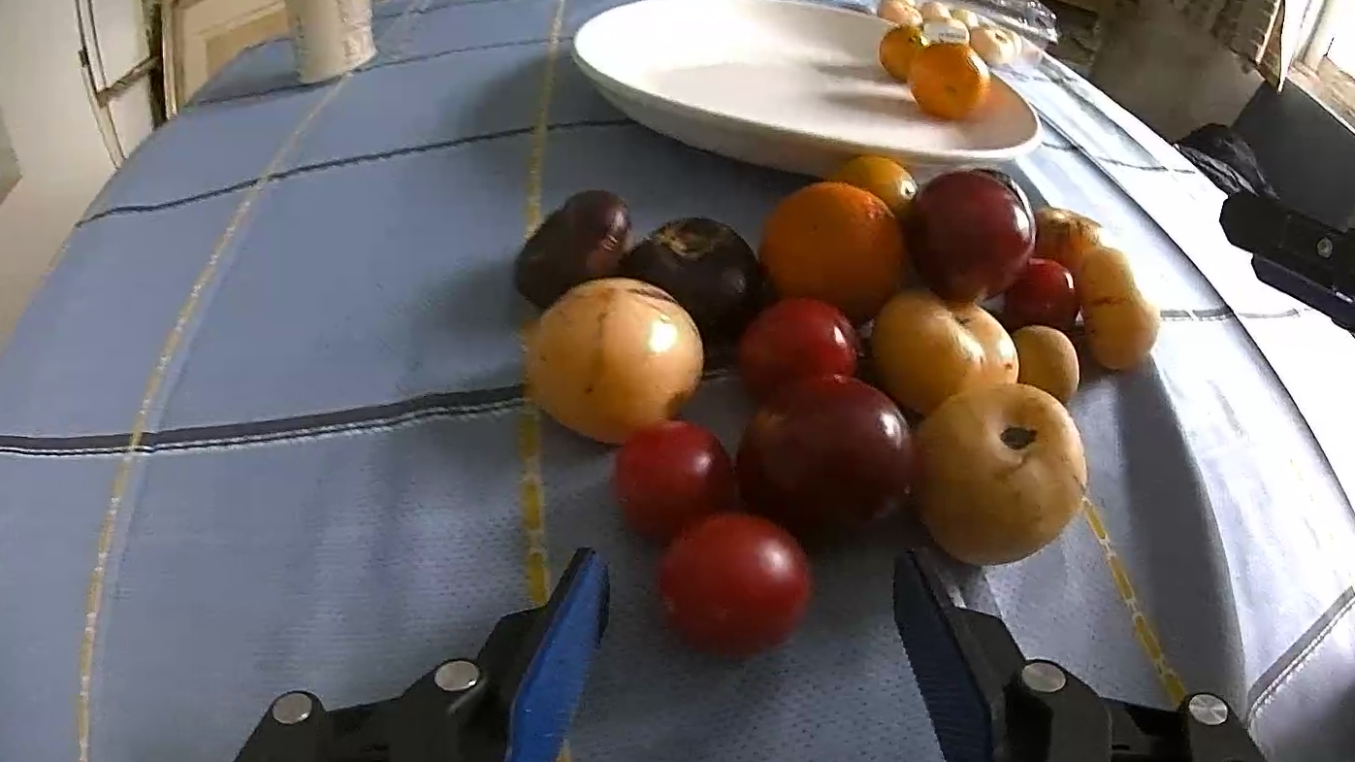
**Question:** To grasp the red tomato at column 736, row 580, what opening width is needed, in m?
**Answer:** 0.030 m.

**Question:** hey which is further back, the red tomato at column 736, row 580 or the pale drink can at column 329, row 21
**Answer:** The pale drink can.

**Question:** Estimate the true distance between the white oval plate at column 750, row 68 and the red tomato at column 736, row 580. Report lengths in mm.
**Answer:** 322 mm.

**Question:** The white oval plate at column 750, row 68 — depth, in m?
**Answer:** 0.324 m.

